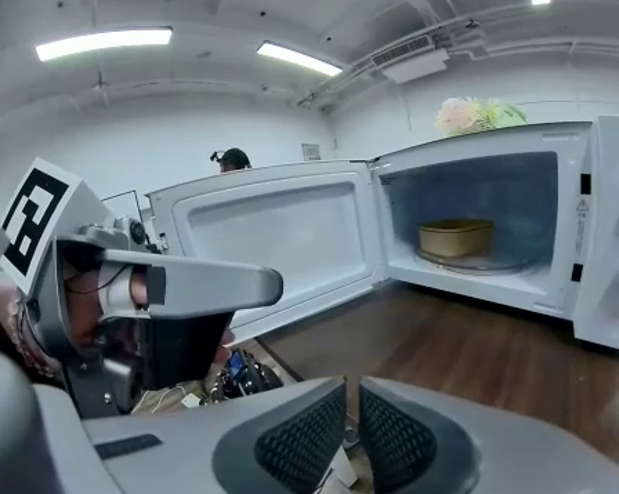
Depth comparison of the spot at pixel (178,171) and the container at (455,238): the farther is the spot at pixel (178,171).
Looking at the spot at pixel (283,344) and the spot at pixel (254,138), what sits nearer the lens is the spot at pixel (283,344).
Measured from the camera, the spot at pixel (377,224) is 0.4 m away.
